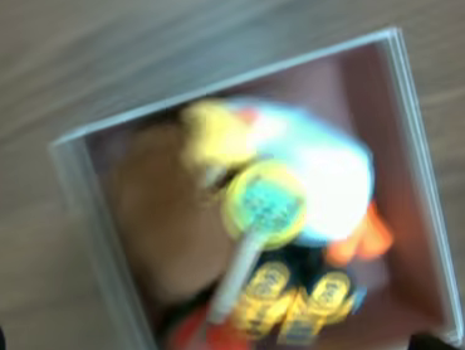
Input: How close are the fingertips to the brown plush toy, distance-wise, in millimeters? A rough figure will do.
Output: roughly 148mm
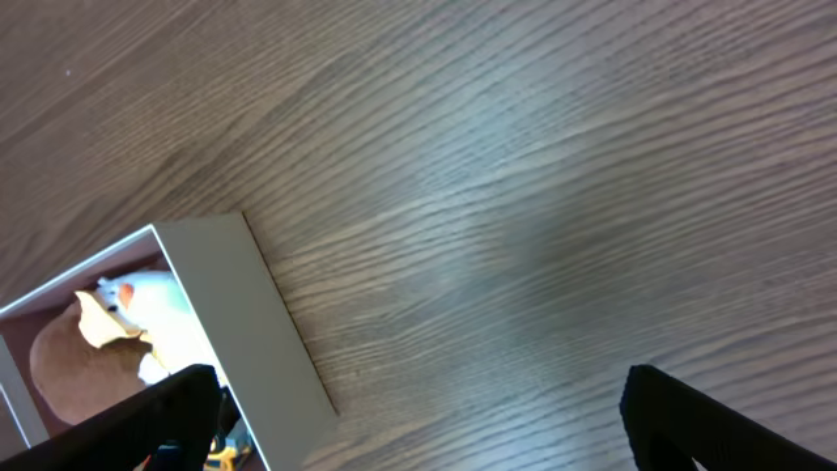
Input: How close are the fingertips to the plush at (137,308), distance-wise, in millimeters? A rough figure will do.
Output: roughly 298mm
